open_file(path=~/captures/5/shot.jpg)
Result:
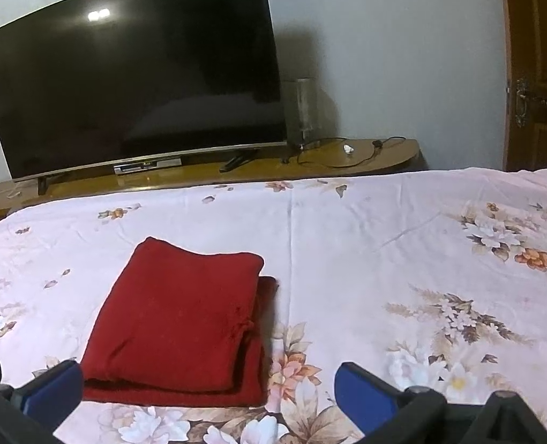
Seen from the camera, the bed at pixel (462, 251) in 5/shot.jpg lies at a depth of 63.5 centimeters.
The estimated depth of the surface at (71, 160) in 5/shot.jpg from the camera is 141.1 centimeters.
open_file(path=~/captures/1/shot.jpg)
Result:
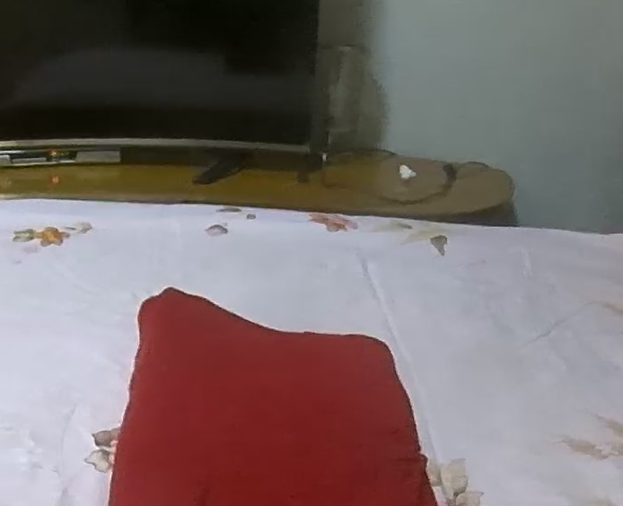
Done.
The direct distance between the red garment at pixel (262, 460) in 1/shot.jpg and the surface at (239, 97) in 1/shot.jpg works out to 99.9 centimeters.
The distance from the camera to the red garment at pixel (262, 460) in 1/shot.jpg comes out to 42.7 centimeters.
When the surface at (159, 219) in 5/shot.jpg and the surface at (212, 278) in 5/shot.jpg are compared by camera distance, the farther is the surface at (159, 219) in 5/shot.jpg.
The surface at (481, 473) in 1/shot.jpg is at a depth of 52.1 centimeters.
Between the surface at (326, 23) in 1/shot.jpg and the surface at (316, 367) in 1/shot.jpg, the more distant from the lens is the surface at (326, 23) in 1/shot.jpg.
